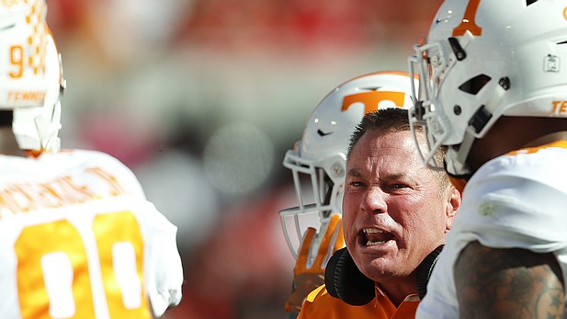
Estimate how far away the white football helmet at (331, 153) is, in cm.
1457.4
